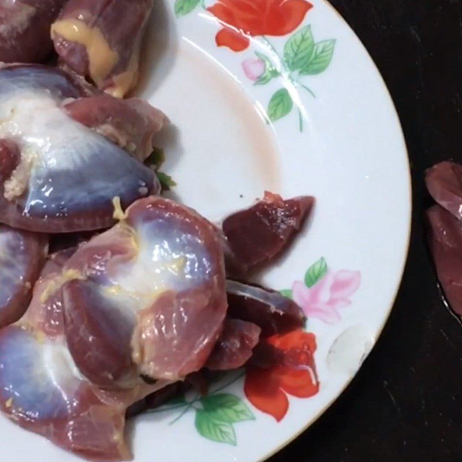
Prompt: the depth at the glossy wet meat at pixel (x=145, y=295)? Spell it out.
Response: thirty-five centimetres

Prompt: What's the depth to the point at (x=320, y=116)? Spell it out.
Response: forty-one centimetres

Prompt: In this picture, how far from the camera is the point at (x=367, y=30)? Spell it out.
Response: forty-six centimetres

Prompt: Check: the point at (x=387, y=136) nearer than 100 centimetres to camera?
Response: yes

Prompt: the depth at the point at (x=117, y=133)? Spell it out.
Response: thirty-nine centimetres

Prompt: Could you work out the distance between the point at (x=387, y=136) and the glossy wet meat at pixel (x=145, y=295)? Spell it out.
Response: eleven centimetres

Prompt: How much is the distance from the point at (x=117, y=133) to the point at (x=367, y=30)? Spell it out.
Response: thirteen centimetres

